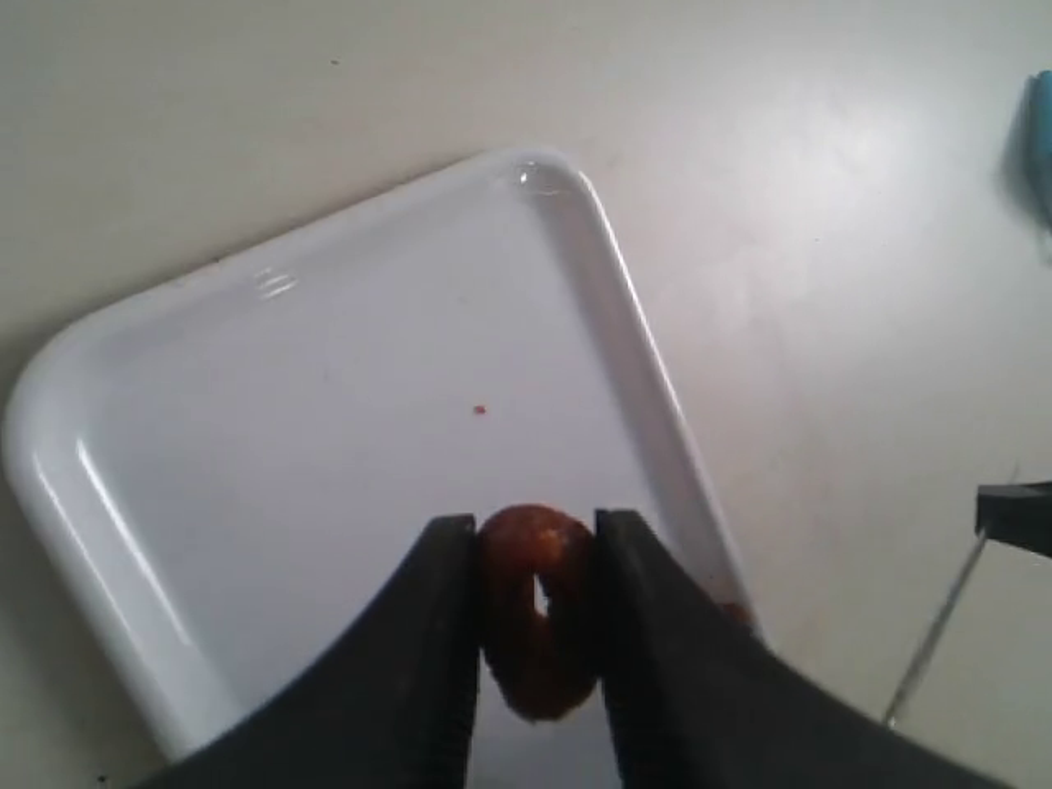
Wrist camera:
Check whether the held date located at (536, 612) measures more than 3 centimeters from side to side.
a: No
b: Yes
a
